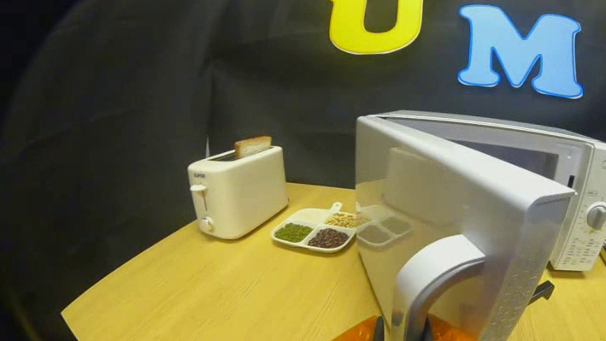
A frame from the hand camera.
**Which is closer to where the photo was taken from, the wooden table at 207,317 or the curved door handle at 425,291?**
curved door handle

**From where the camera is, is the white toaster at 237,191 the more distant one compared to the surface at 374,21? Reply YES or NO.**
NO.

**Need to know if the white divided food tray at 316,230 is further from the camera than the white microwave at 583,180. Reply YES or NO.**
YES.

